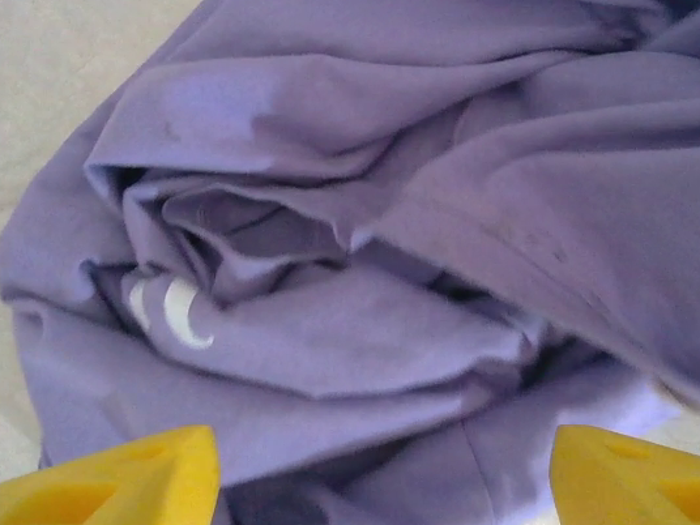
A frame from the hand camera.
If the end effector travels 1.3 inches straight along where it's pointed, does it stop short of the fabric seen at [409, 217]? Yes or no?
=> Yes.
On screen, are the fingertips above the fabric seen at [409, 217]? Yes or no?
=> No.
